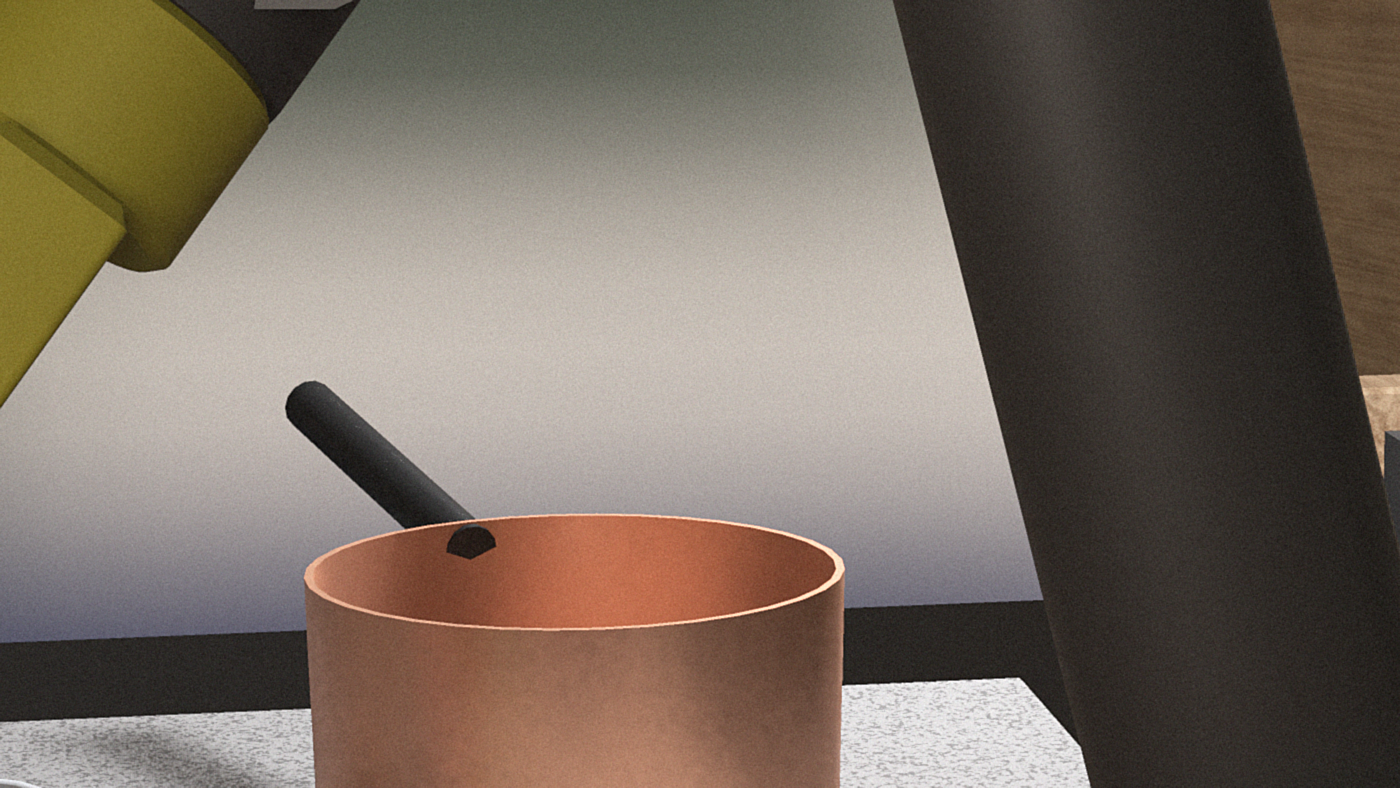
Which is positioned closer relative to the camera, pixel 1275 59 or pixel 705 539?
pixel 1275 59

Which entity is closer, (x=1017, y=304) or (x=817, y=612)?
(x=1017, y=304)

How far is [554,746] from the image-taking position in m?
1.527

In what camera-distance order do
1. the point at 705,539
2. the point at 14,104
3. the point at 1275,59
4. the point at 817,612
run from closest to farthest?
the point at 1275,59 < the point at 14,104 < the point at 817,612 < the point at 705,539

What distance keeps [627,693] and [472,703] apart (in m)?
0.055

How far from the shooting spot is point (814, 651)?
1.574 m

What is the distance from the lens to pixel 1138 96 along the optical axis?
846 mm

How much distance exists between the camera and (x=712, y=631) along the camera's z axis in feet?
5.029

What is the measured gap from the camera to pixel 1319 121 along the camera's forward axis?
5.803 meters

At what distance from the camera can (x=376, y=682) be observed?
5.087 ft

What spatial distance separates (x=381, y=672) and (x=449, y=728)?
3.4 cm

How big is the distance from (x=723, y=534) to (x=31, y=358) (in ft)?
2.609

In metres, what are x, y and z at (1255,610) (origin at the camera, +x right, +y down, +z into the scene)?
(0.110, 0.043, 0.862)

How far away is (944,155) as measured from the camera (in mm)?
873

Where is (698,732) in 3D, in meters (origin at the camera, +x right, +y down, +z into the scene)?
(-0.001, 0.119, 1.537)

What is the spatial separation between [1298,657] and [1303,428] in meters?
0.045

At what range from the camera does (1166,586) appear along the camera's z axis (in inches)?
34.00

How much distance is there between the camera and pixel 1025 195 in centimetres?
85.5

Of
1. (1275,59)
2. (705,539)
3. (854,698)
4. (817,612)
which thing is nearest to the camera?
(1275,59)

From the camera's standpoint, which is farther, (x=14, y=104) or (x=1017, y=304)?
(x=14, y=104)

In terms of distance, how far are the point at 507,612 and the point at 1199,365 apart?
0.881m

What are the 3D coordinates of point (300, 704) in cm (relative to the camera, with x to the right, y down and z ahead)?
(-49.8, 38.7, 544.1)

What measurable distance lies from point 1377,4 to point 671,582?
13.414 ft
